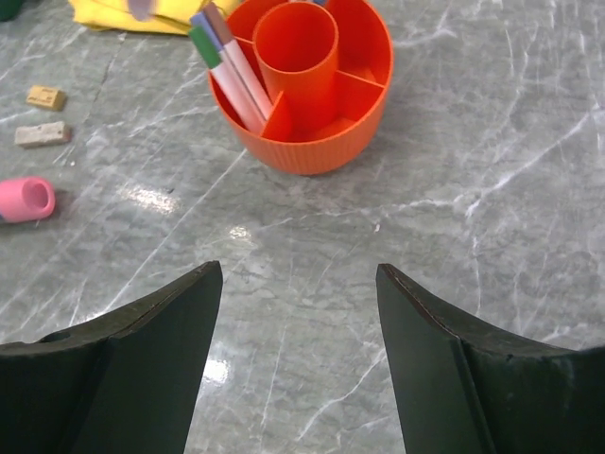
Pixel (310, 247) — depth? 14.0 in
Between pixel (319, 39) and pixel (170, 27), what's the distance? 8.1 in
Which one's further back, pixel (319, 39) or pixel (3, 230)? pixel (3, 230)
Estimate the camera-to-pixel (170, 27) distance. 16.0 in
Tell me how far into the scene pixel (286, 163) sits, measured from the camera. 12.4 in
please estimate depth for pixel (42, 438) 2.2 in
